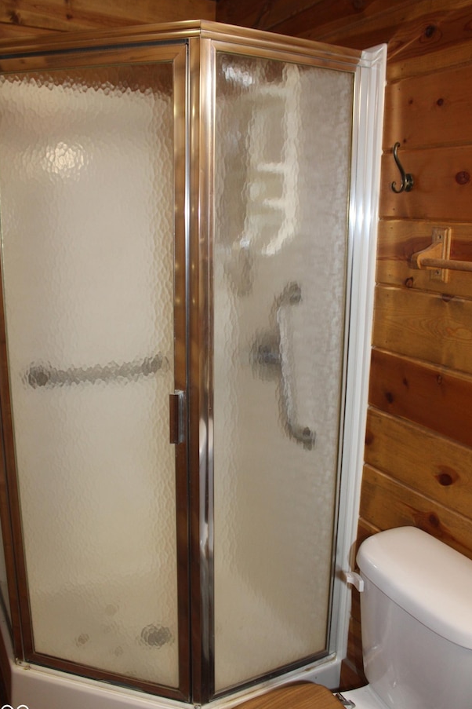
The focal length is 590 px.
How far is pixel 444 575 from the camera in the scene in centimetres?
123

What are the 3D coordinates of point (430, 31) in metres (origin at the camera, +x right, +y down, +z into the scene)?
(0.43, -0.71, 1.30)

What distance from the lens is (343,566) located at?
67.8 inches

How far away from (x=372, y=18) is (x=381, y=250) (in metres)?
0.56

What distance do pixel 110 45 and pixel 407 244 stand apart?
2.65 feet

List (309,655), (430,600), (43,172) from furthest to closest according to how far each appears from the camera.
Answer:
1. (309,655)
2. (43,172)
3. (430,600)

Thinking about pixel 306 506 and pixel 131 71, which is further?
pixel 306 506

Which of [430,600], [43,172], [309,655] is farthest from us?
[309,655]

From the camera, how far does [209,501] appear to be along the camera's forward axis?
1450mm

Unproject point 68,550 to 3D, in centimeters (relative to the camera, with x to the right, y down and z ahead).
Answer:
(-46, 54, 162)

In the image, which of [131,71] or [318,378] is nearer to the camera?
[131,71]

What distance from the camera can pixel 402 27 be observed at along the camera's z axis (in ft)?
4.49

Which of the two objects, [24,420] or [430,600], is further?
[24,420]

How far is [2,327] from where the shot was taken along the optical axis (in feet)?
4.86

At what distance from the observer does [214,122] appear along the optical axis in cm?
127

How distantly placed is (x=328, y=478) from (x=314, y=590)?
0.34 meters

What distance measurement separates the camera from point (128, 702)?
1.60m

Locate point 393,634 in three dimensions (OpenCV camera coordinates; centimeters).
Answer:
(34, 61, 129)

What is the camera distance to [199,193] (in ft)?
4.19

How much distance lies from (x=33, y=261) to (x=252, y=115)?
0.63 m

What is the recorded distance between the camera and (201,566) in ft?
4.85

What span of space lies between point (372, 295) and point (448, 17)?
637mm

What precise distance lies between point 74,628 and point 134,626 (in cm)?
18
